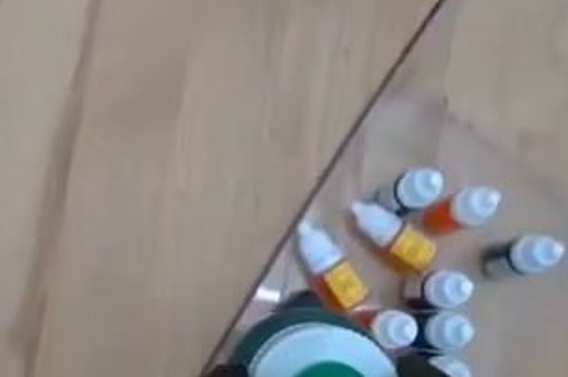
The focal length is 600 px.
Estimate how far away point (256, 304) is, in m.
0.299
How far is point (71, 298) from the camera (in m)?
0.284
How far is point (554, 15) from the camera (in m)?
0.345
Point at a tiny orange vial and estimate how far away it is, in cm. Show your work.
Pixel: (465, 211)
Opposite edges: (423, 218), (500, 200)
Span in the image = √((500 - 423)² + (218 - 200)²) = 79 px
Physical span ≈ 3.9 cm
Depth = focal length · physical span / span in the image = 600 · 3.9 / 79 = 29.6 cm
